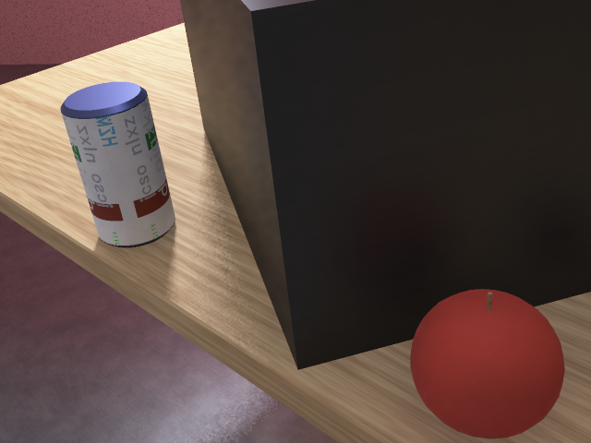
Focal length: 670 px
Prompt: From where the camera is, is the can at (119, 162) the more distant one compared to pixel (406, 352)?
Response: yep

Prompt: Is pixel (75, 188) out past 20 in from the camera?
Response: yep

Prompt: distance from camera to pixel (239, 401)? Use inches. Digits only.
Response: 50.3

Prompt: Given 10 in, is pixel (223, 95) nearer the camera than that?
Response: nope

